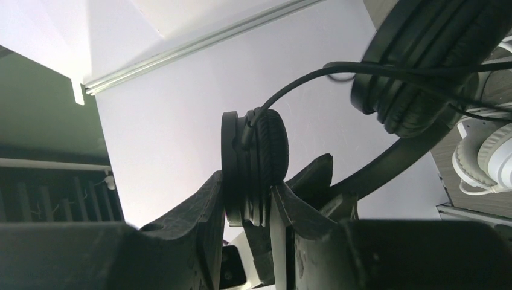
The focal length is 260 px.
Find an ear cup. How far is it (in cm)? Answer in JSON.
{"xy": [502, 135], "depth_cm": 34.5}
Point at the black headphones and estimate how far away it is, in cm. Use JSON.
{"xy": [443, 34], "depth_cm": 15.1}
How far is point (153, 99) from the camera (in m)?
0.881
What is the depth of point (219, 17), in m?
0.801
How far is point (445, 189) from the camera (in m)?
0.696
